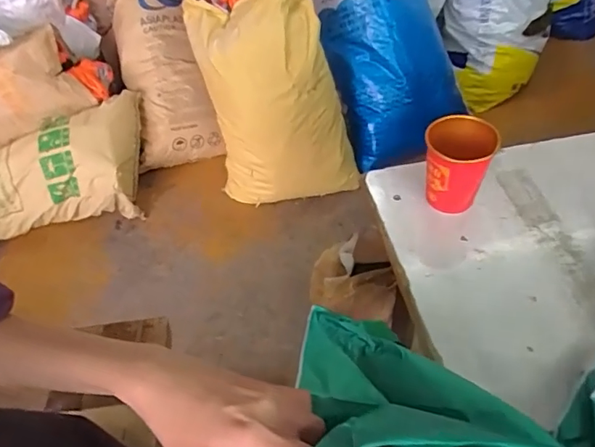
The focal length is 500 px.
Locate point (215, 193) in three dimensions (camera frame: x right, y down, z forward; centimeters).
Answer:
(-26.7, -9.8, 162.6)

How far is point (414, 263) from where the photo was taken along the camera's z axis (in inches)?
20.21

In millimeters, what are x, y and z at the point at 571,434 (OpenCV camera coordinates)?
(204, 157, 374)

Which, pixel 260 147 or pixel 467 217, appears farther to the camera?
pixel 260 147

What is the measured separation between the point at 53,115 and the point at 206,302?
720mm

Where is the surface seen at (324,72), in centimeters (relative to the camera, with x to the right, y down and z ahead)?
(7.5, -41.3, 137.5)

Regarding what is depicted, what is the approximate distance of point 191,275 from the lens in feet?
4.705

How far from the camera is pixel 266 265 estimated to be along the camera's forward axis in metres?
1.404

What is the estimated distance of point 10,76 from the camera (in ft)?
4.505

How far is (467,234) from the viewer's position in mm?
528

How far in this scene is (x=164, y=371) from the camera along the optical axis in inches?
13.24

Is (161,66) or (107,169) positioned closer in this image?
(107,169)

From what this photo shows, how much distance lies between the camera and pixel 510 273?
49.2 centimetres

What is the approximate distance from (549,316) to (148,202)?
1.361 meters

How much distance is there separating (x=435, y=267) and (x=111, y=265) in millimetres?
1210

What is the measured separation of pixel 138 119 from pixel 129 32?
28.5 cm

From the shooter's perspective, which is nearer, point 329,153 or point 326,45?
point 329,153

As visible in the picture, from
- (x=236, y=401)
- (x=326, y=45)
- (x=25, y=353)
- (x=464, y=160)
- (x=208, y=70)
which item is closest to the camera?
(x=236, y=401)

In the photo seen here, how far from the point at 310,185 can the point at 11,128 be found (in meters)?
0.880

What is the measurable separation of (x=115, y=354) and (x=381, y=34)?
132.3 centimetres

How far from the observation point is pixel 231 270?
141.7 cm

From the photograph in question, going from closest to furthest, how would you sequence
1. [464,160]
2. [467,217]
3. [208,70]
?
[464,160]
[467,217]
[208,70]

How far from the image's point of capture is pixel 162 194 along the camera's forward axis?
162.1 centimetres
